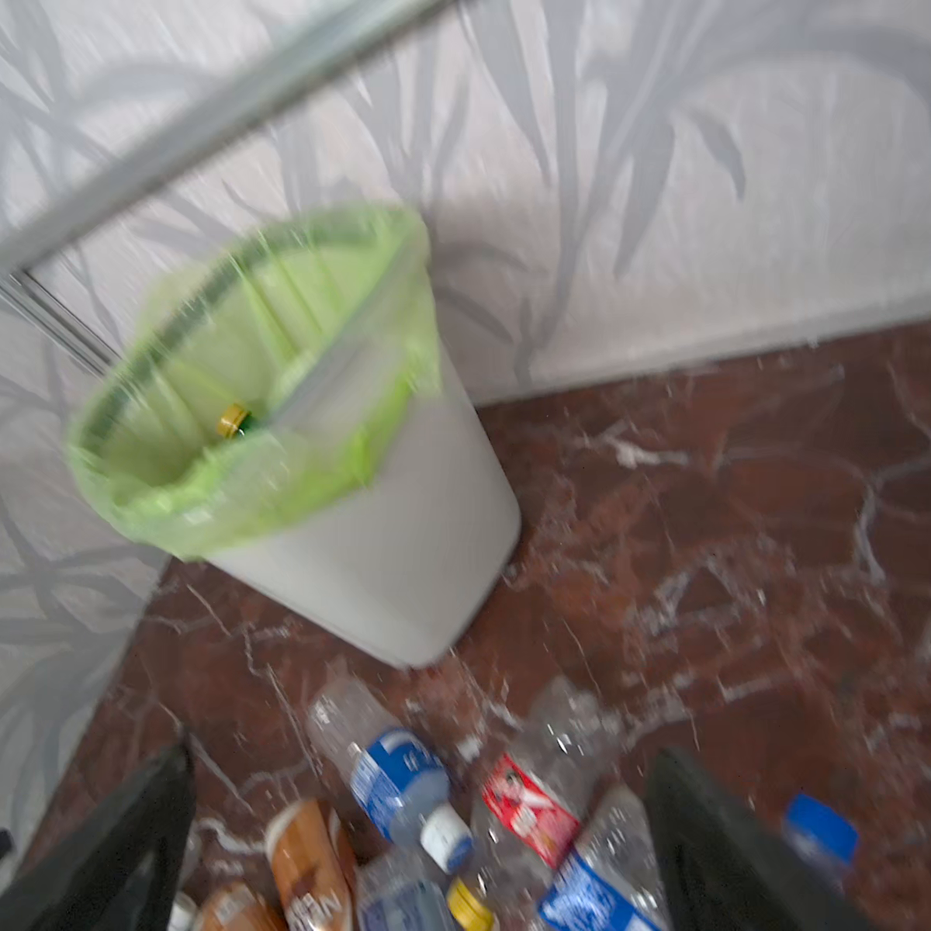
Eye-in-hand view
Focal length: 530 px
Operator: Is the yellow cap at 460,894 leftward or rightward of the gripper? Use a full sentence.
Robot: Relative to the end effector, the yellow cap at 460,894 falls on the right.
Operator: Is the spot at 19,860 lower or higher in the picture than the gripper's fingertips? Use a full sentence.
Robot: In the picture, the spot at 19,860 appears lower than the gripper's fingertips.
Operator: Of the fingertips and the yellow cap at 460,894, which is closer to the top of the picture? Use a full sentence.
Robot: The fingertips are closer to the top edge than the yellow cap at 460,894.
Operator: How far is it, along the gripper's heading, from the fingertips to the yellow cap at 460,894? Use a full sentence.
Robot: The axial distance from the jaws to the yellow cap at 460,894 is 12.6 cm.
